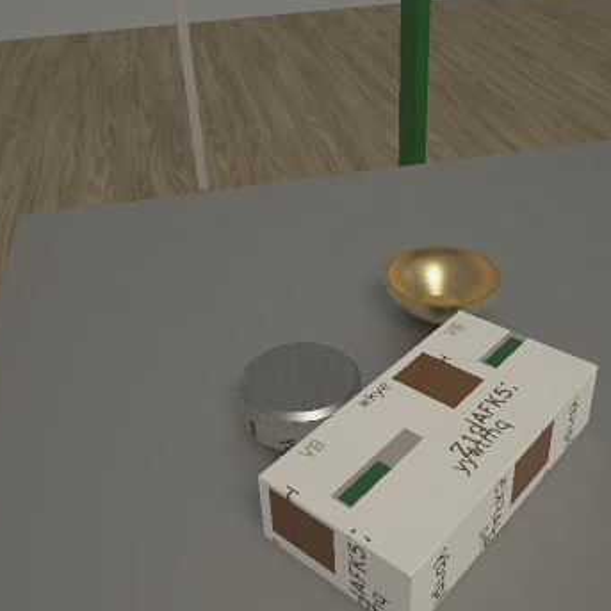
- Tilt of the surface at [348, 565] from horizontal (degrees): 90
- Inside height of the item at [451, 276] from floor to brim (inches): 1.3
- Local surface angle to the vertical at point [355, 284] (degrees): 90
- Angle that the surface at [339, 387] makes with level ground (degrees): 1
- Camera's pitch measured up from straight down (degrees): 56
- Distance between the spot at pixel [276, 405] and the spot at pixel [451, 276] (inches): 9.1
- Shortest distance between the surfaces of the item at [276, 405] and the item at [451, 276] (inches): 3.0
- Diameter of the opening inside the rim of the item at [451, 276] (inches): 3.4
